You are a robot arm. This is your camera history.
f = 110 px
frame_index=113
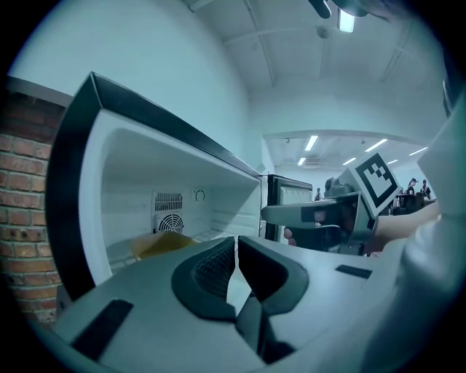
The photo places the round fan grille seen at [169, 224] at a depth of 27.3 centimeters.
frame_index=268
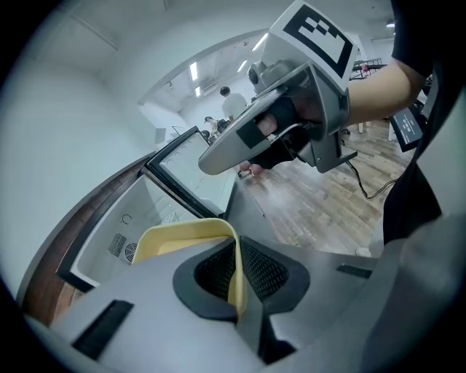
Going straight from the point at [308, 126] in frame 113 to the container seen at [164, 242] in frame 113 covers 202.6 centimeters.
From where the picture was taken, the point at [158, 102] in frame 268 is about 265.9 centimeters away.
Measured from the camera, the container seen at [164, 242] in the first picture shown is 22.0 centimeters away.
